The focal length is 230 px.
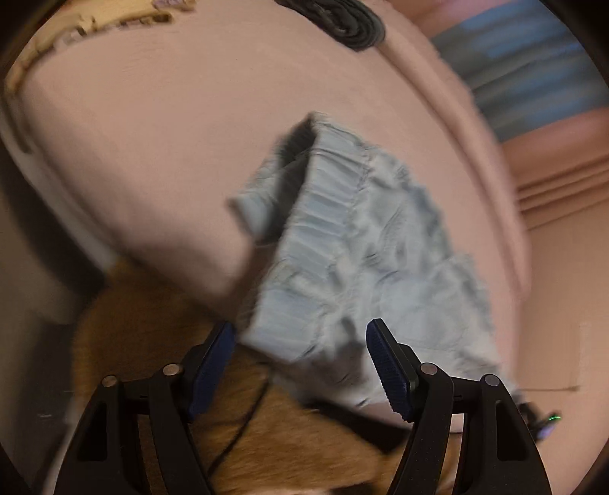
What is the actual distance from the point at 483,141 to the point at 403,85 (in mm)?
552

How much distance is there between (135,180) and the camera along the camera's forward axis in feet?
0.342

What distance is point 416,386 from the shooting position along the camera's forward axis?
2.64 inches

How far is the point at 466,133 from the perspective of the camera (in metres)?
0.494

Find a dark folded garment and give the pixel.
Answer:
(342,19)

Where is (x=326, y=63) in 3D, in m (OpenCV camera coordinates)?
(0.033, -0.277, 0.247)

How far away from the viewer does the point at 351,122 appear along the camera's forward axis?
9.19 inches

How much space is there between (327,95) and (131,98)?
20.5 cm

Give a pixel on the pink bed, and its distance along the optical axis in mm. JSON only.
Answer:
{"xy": [152, 152], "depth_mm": 112}

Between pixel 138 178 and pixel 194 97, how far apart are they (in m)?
0.081

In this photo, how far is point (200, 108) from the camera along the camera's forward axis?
0.440 ft

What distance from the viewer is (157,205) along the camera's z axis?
11.1 cm

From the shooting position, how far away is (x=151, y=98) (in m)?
0.113

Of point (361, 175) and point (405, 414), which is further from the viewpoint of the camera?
point (361, 175)

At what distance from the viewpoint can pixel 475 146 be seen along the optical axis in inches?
20.07

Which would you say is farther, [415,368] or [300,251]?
[300,251]

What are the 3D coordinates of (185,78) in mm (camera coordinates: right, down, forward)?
(-95, -146, 129)

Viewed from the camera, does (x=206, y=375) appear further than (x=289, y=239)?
No

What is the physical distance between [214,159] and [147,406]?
13.9cm
